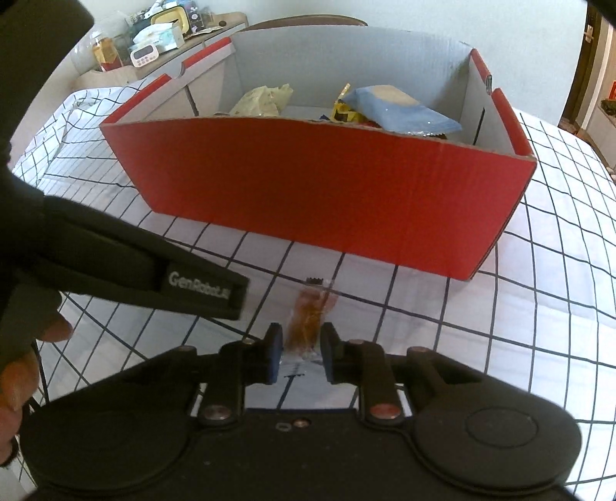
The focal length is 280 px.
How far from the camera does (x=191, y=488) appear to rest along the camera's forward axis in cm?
3.4

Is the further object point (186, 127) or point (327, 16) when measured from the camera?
point (327, 16)

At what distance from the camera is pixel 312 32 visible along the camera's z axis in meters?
0.238

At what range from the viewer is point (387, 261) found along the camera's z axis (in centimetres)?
19.1

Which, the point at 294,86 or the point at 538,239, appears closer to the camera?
the point at 538,239

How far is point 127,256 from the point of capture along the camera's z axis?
0.207 ft

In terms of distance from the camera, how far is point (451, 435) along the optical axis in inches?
1.76

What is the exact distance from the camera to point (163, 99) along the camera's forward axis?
0.210 m

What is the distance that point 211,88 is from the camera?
10.48 inches

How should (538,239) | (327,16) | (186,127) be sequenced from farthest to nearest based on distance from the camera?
(327,16)
(538,239)
(186,127)

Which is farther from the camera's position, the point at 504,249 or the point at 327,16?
the point at 327,16

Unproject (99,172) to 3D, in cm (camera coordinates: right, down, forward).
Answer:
(-29.3, -13.0, 32.3)

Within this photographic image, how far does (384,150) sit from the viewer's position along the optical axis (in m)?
0.110

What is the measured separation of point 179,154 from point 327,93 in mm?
218

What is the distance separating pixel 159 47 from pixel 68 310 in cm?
81.6

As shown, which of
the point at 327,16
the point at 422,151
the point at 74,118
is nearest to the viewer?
the point at 422,151

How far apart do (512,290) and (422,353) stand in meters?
0.142

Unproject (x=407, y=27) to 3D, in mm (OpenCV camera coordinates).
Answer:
(366, -820, 695)

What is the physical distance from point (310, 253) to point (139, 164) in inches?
5.81

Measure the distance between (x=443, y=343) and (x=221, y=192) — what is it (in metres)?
0.174

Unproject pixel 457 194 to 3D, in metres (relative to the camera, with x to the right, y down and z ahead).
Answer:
(0.072, -0.031, 0.116)

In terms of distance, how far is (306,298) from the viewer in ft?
0.592
